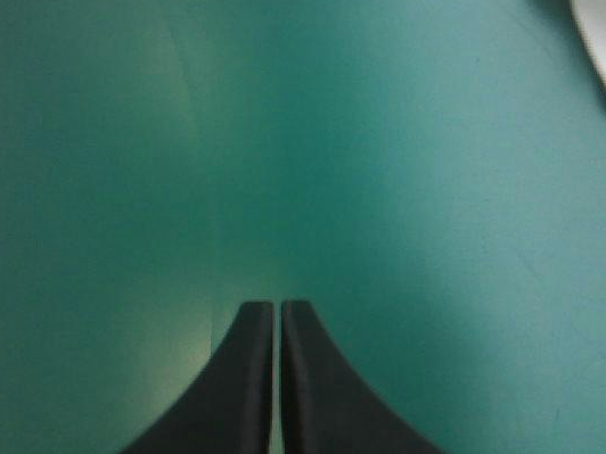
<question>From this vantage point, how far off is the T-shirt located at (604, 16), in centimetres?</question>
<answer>The camera is 35 centimetres from the T-shirt located at (604, 16).</answer>
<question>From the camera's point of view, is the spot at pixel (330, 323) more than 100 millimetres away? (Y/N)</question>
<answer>Y</answer>
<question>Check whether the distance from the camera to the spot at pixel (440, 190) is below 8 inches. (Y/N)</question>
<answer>N</answer>
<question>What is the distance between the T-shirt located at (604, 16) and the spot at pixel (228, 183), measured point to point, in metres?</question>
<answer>That's roughly 0.26 metres.</answer>
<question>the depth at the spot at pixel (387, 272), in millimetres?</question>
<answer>Its depth is about 365 millimetres.</answer>
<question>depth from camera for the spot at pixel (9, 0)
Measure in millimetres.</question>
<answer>Roughly 463 millimetres.</answer>
